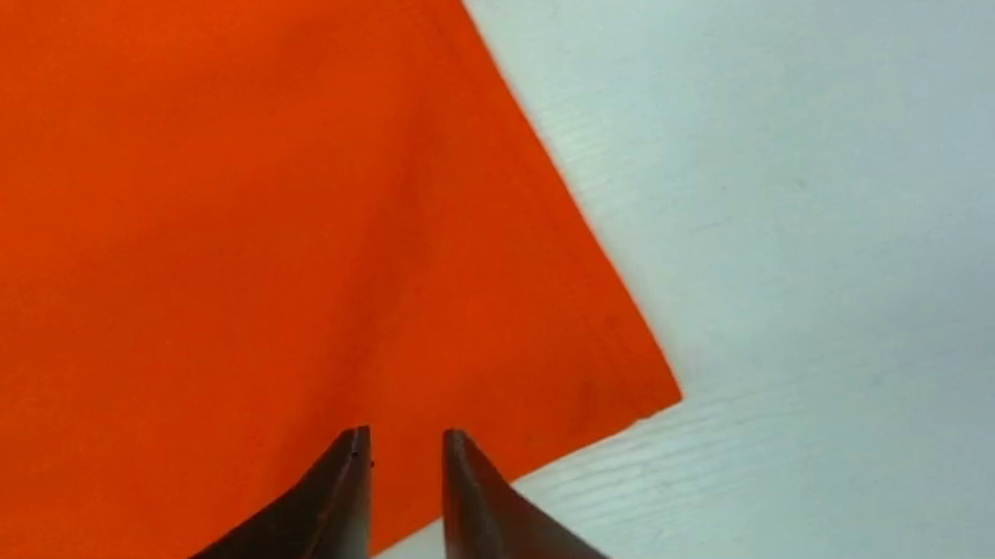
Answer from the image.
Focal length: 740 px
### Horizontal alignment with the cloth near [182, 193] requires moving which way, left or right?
Left!

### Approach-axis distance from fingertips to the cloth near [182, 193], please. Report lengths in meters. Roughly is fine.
Looks like 0.12 m.

